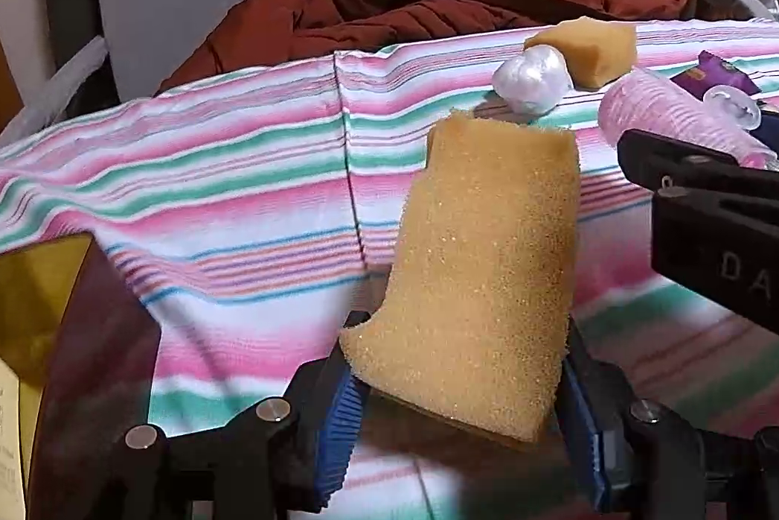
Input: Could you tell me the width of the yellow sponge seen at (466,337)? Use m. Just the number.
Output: 0.041
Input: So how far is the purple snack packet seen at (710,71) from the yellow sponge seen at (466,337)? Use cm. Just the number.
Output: 26.6
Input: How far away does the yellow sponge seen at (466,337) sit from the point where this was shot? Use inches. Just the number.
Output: 3.7
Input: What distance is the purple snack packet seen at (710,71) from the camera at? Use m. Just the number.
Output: 0.264
